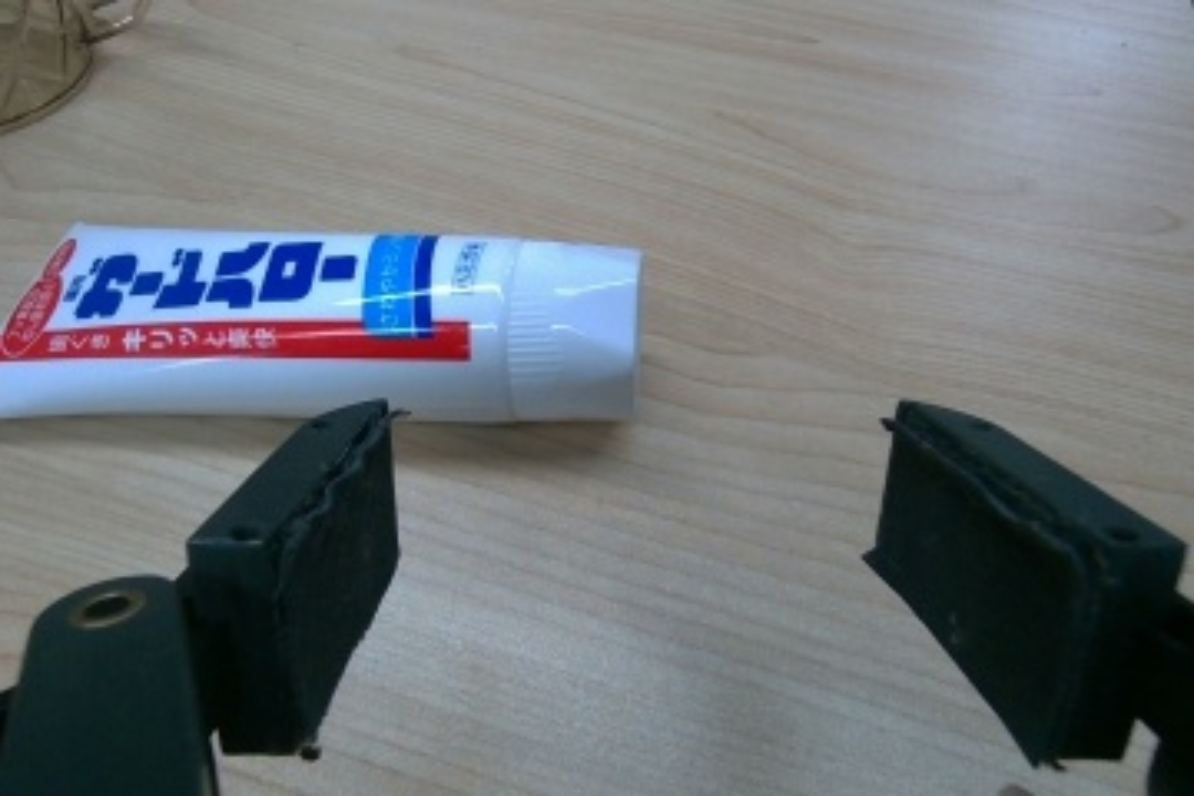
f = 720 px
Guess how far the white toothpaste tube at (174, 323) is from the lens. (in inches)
5.9 inches or so.
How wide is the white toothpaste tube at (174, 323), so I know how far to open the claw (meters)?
0.040 meters
